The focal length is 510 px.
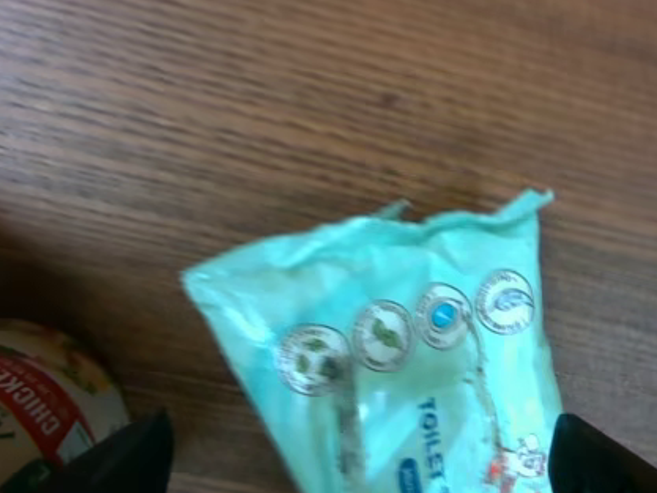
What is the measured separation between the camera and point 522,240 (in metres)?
0.114

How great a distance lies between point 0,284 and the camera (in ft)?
0.434

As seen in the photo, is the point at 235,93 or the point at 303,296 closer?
the point at 303,296

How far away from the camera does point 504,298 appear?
0.112 metres

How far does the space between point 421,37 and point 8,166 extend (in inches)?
4.34

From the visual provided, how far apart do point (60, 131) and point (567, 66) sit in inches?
5.30

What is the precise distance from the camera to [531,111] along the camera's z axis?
136 mm

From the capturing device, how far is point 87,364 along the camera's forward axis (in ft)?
0.413

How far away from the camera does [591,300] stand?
13.9cm

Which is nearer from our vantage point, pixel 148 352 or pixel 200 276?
pixel 200 276

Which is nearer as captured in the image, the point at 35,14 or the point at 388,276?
the point at 388,276

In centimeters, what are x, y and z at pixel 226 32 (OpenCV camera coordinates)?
(-2.6, -5.5, 13.3)

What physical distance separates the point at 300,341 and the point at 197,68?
7.6 cm

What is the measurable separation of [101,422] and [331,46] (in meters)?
0.106

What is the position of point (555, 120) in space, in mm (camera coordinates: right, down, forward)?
(63, -35, 137)

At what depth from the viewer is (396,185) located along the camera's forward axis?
136mm

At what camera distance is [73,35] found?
13.1cm

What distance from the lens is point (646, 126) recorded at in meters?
0.138

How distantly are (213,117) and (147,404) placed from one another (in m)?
0.076

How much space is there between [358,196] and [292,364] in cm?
5.1

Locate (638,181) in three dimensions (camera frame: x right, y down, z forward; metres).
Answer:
(0.088, -0.018, 0.138)
